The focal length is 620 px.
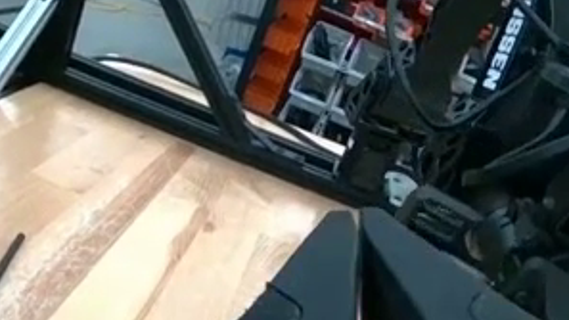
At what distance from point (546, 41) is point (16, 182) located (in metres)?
0.388

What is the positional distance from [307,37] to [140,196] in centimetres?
200.2

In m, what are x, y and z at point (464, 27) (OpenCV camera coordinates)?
(0.155, -0.114, 0.529)

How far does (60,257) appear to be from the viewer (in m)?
0.410

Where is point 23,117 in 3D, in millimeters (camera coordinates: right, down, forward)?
(-237, -39, 565)

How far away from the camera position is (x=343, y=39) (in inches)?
88.41

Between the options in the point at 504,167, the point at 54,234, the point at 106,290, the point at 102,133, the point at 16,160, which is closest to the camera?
the point at 504,167

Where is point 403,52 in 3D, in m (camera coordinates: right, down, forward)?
(0.117, -0.106, 0.606)

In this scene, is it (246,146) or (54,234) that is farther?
(246,146)

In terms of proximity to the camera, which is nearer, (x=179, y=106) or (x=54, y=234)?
(x=54, y=234)

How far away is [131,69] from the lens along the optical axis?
75.1 cm

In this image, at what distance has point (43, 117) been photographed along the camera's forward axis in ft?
1.895

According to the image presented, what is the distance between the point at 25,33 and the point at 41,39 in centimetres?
3.5

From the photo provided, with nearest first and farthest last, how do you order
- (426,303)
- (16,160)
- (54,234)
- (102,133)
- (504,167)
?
(426,303) < (504,167) < (54,234) < (16,160) < (102,133)

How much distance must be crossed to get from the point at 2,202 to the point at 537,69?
365mm

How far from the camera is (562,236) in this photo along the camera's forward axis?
30.3 cm

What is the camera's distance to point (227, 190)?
0.581m

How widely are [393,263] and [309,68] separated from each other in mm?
2204

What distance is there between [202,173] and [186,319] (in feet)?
0.705

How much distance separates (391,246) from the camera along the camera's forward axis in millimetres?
88

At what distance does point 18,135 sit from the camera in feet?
1.756

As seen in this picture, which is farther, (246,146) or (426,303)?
(246,146)

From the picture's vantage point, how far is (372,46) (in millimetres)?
2201
